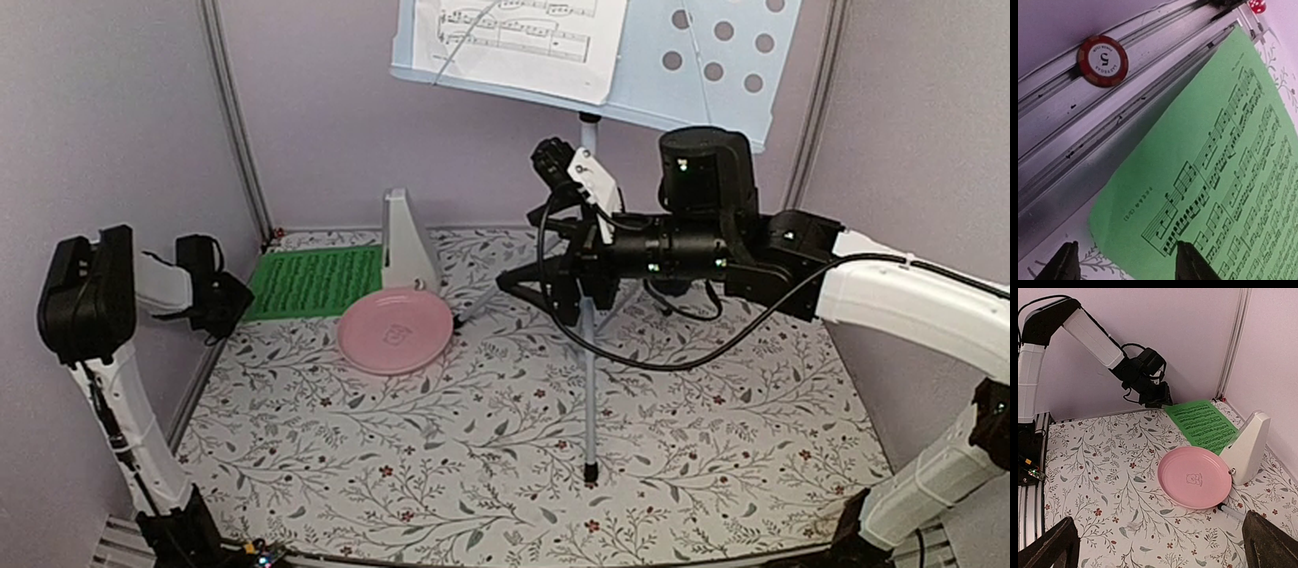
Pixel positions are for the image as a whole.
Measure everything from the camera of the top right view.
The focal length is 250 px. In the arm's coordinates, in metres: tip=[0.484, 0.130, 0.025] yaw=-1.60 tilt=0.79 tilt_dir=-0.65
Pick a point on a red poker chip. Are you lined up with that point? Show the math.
Red poker chip: at (1103, 60)
Where the gripper would land if lowered straight down: (1103, 240)
Gap right in the picture ~ 0.018 m
Gap up in the picture ~ 0.113 m
Picture right, in the arm's axes = (cos(yaw), sin(yaw)) = (cos(-1.60), sin(-1.60)) = (-0.029, -1.000)
Picture up, in the arm's axes = (-sin(yaw), cos(yaw)) = (1.000, -0.029)
Move = gap right * picture right + gap up * picture up = 0.018 * (-0.029, -1.000) + 0.113 * (1.000, -0.029) = (0.112, -0.021) m
Goal = tip + move = (0.484, 0.130) + (0.112, -0.021) = (0.596, 0.109) m
Length of the move = sqrt(0.112**2 + (-0.021)**2) = 0.114 m
Lined up (within 0.02 m)? 0.114 >= 0.02, so no
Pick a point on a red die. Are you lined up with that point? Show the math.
Red die: at (1257, 4)
Where the gripper would land if lowered straight down: (1103, 240)
Gap right in the picture ~ 0.198 m
Gap up in the picture ~ 0.225 m
Picture right, in the arm's axes = (cos(yaw), sin(yaw)) = (cos(-1.60), sin(-1.60)) = (-0.029, -1.000)
Picture up, in the arm's axes = (-sin(yaw), cos(yaw)) = (1.000, -0.029)
Move = gap right * picture right + gap up * picture up = 0.198 * (-0.029, -1.000) + 0.225 * (1.000, -0.029) = (0.219, -0.205) m
Goal = tip + move = (0.484, 0.130) + (0.219, -0.205) = (0.703, -0.075) m
Length of the move = sqrt(0.219**2 + (-0.205)**2) = 0.300 m
Lined up (within 0.02 m)? 0.300 >= 0.02, so no
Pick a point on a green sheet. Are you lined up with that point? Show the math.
Green sheet: at (1225, 175)
Where the gripper would land if lowered straight down: (1103, 240)
Gap right in the picture ~ 0.091 m
Gap up in the picture ~ 0.031 m
Picture right, in the arm's axes = (cos(yaw), sin(yaw)) = (cos(-1.60), sin(-1.60)) = (-0.029, -1.000)
Picture up, in the arm's axes = (-sin(yaw), cos(yaw)) = (1.000, -0.029)
Move = gap right * picture right + gap up * picture up = 0.091 * (-0.029, -1.000) + 0.031 * (1.000, -0.029) = (0.028, -0.092) m
Goal = tip + move = (0.484, 0.130) + (0.028, -0.092) = (0.512, 0.038) m
Length of the move = sqrt(0.028**2 + (-0.092)**2) = 0.096 m
Lined up (within 0.02 m)? 0.096 >= 0.02, so no
